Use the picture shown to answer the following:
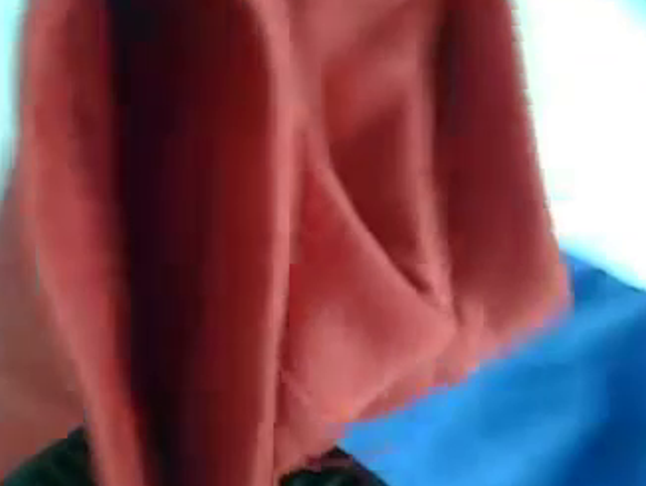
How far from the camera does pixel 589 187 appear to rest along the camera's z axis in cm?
38.2

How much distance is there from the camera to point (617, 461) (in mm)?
304

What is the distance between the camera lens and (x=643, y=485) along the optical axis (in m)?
0.303

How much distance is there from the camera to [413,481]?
279 mm

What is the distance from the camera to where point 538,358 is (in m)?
0.302

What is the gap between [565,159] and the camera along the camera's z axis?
0.378 m

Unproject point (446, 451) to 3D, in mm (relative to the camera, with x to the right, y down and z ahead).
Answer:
(39, 66, 286)

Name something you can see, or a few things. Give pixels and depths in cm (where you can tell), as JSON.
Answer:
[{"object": "blue shirt", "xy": [543, 455], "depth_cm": 29.6}, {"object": "red shirt", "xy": [226, 217]}]

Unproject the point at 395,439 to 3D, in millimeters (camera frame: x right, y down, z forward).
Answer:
(23, 61, 279)

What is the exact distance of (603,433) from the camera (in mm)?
305

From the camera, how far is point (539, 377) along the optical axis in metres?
0.302
